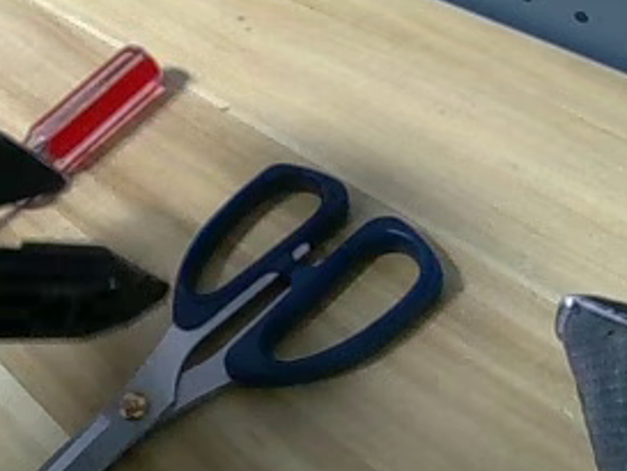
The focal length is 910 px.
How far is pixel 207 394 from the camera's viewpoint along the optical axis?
294 mm

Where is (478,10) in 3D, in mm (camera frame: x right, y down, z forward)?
(71, -100, 418)

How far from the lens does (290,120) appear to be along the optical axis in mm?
369

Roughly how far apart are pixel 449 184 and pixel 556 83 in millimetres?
63

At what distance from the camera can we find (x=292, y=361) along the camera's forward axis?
0.294 metres

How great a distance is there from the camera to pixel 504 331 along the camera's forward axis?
0.974 feet

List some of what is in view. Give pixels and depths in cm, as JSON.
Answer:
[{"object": "small red-handled screwdriver", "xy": [93, 104], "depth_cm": 37.3}]

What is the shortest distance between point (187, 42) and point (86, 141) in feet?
0.231

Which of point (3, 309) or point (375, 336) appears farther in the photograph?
point (375, 336)

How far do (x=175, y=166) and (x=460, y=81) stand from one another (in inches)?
4.61

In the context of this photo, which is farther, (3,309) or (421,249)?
(421,249)

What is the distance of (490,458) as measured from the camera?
27.2 centimetres

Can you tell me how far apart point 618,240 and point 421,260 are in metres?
0.064

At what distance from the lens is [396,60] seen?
1.253 ft

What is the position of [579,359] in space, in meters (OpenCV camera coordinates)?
(0.029, 0.014, 0.106)

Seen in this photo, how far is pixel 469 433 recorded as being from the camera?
0.909 ft

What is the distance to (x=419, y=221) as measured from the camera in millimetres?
330

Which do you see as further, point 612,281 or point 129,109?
point 129,109
